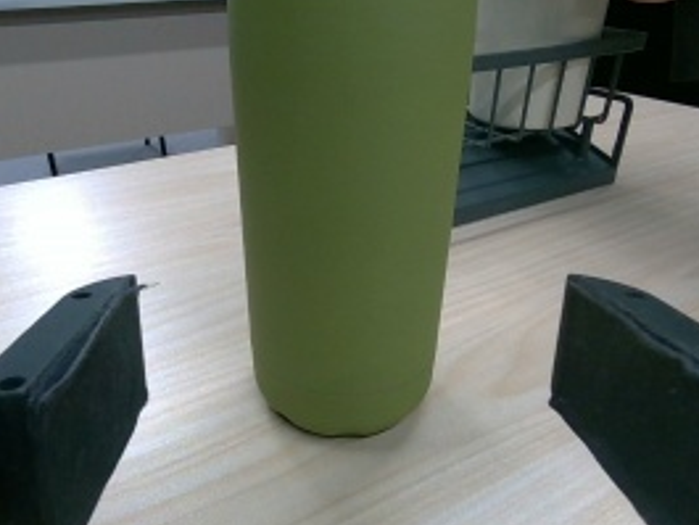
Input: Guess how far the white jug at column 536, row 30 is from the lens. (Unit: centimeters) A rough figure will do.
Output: 36
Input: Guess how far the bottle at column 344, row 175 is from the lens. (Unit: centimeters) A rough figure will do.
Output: 16
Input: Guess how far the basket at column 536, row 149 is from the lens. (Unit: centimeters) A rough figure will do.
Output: 44
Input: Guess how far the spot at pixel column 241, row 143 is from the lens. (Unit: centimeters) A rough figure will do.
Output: 17
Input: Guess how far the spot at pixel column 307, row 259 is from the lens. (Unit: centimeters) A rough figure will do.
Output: 18
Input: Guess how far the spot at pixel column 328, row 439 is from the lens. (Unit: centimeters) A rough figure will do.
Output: 22
